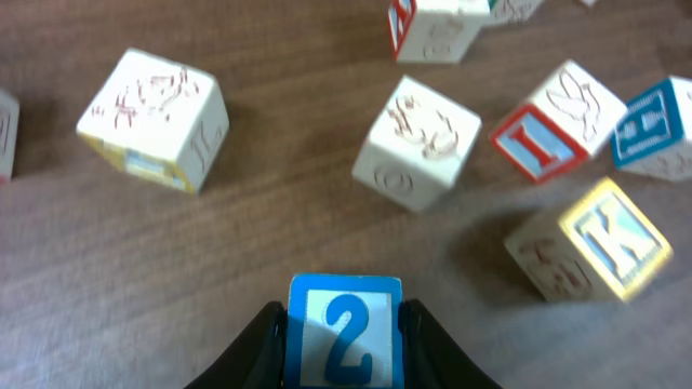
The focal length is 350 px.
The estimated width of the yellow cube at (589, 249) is 1.6 in.
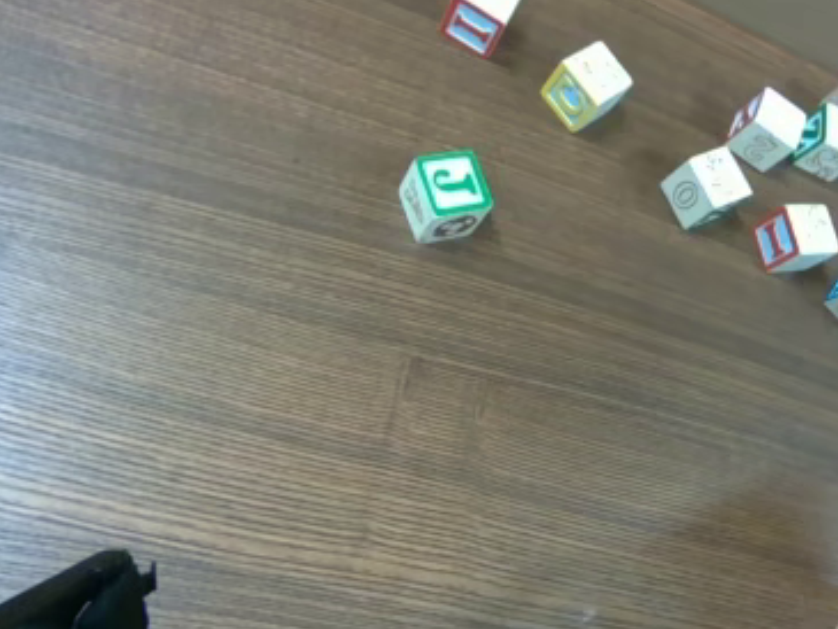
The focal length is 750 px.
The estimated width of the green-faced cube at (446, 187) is 1.5 in.
